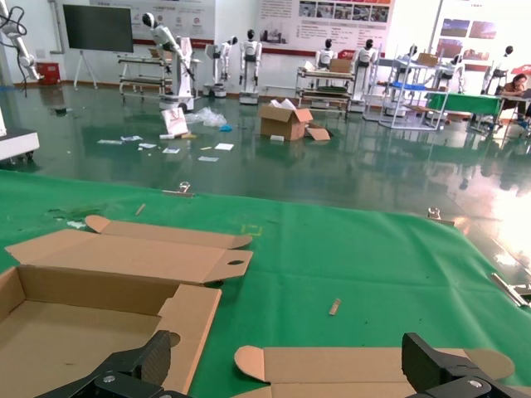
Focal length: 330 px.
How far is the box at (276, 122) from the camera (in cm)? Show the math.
Physical size ≈ 55.1 cm
Endpoints: (261, 121), (304, 125)
Size in the image = √((304 − 261)² + (125 − 121)²) = 43 px
Depth = focal length × physical size ÷ size in the image = 330 × 55.1 ÷ 43 = 422.9 cm
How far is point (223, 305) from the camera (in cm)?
44.0
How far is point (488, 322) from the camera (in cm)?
44.3
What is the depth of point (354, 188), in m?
2.915
